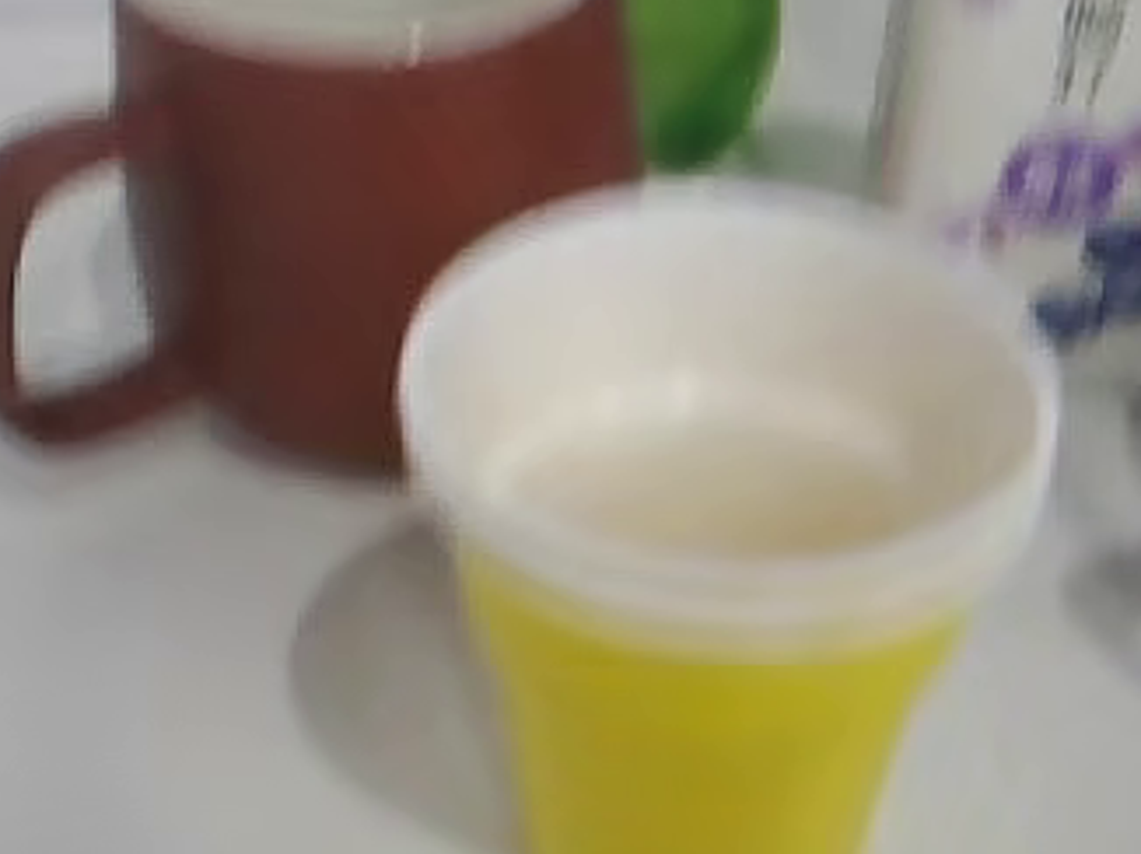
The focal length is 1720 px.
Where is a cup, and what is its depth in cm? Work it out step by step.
Pixel: (729, 435)
Edge pixels: (525, 811), (839, 201)
Span in pixels = √((839 − 525)² + (811 − 201)²) = 686 px
Real span ≈ 8.7 cm
Depth = focal length × real span ÷ span in pixels = 1720 × 8.7 ÷ 686 = 21.8 cm
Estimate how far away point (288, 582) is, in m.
0.28
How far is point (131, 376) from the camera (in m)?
0.29
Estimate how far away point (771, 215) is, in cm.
21.3
